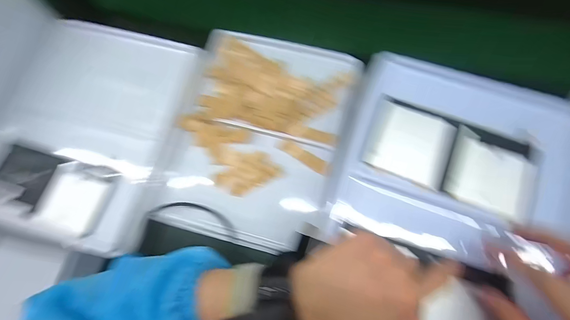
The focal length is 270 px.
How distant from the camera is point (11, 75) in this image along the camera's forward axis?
0.404 metres

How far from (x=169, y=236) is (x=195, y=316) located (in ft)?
0.644

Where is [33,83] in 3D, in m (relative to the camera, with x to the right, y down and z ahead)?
(-0.396, -0.121, 0.429)

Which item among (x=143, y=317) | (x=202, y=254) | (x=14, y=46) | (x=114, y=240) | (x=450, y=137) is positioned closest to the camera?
(x=143, y=317)

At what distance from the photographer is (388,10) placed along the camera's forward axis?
0.704m

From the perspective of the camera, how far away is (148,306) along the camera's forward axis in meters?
0.241

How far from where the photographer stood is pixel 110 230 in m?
0.357

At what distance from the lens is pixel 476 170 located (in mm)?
305

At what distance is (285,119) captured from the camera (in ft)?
1.396

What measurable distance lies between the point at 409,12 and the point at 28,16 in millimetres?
757

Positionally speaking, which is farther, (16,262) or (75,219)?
(16,262)

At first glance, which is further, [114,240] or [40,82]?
[40,82]

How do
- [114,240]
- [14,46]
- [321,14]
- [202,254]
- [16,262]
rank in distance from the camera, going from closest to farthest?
[202,254], [114,240], [14,46], [16,262], [321,14]

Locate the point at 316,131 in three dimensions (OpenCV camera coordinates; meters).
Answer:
(0.048, -0.043, 0.412)

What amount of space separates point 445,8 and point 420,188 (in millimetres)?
543

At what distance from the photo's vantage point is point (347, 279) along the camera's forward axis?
8.94 inches

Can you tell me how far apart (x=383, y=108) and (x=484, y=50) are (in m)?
0.380

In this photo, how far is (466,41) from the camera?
58.5 cm

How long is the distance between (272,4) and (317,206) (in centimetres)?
61.6

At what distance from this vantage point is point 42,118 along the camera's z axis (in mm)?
450

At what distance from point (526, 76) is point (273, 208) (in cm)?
49.7

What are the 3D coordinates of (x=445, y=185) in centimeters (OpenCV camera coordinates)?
(17.7, 2.8, 30.2)
